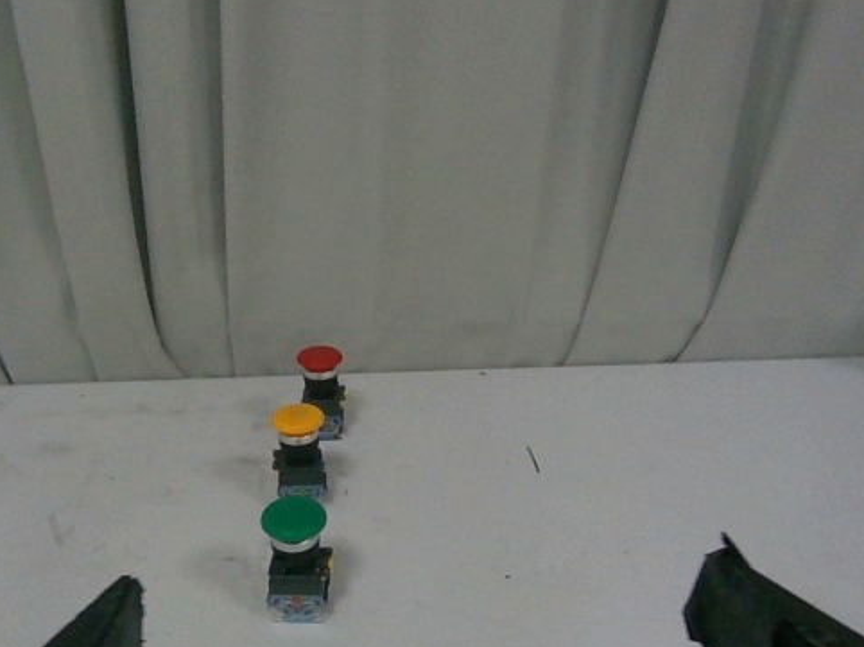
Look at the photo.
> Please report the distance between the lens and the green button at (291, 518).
16.5 inches
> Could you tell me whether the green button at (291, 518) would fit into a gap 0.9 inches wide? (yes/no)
no
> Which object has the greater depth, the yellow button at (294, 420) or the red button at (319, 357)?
the red button
